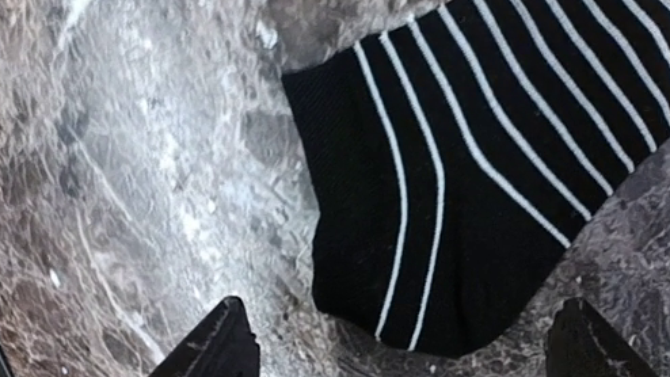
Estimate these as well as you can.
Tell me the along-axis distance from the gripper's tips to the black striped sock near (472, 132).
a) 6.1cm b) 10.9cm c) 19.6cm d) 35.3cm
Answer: a
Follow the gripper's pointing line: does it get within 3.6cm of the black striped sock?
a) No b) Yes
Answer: b
